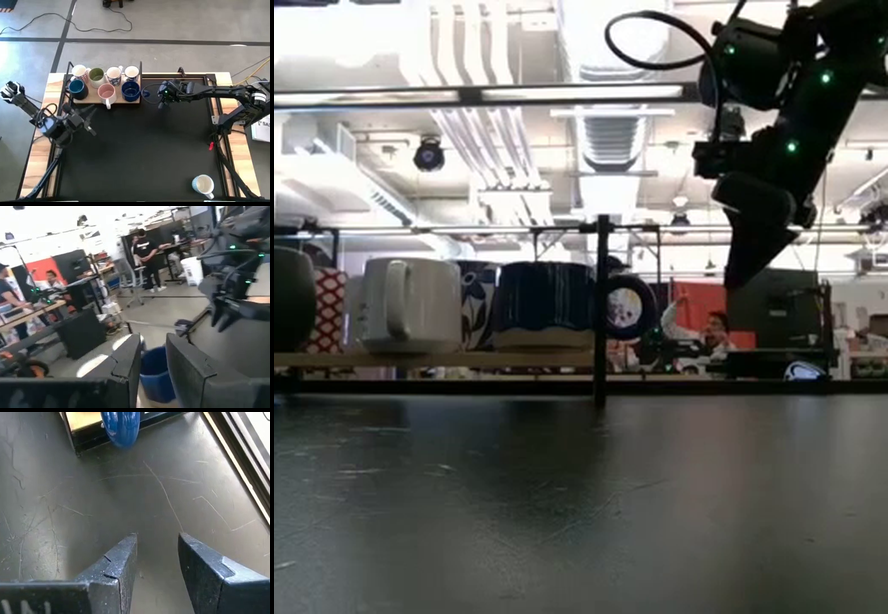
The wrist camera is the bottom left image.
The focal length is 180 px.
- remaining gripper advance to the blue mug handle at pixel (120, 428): 6 centimeters
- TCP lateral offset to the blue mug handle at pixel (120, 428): left: 3 centimeters
